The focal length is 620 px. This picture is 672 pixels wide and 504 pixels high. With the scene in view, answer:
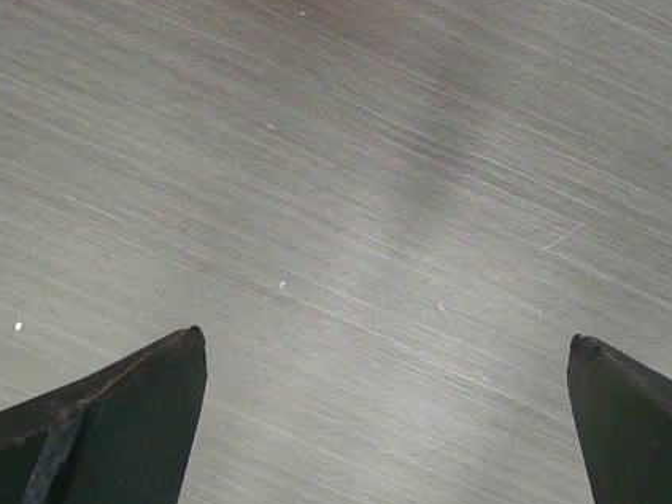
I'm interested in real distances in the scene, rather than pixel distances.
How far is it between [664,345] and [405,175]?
182 millimetres

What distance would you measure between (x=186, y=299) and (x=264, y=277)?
0.05 metres

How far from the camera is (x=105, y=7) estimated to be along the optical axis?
365mm

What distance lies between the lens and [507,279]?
1.161ft

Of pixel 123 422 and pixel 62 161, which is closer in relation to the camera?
pixel 123 422

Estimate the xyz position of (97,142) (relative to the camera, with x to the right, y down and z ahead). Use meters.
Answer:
(-0.138, -0.064, 0.379)

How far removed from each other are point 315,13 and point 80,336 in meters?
0.24

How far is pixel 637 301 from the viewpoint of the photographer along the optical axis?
0.34m

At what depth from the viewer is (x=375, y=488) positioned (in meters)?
0.39

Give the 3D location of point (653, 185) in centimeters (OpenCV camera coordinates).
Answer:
(17.7, -3.7, 33.2)

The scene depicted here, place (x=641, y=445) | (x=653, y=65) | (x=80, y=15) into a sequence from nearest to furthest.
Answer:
(x=641, y=445) < (x=653, y=65) < (x=80, y=15)

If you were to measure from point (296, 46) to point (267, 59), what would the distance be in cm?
1.8

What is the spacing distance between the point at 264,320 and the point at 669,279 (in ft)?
0.79

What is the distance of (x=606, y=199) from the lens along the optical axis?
0.34 metres

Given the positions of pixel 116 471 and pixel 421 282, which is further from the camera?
pixel 421 282

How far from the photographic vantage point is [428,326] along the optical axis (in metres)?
0.37

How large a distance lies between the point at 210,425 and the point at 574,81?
29.9cm

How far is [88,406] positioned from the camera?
0.10 m

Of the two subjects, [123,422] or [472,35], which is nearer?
[123,422]

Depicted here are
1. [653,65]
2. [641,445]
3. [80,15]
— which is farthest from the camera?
[80,15]

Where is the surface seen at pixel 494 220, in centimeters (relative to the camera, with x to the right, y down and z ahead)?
(9.1, -1.8, 34.9)

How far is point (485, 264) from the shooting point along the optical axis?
355 millimetres

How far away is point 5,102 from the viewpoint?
1.258 feet
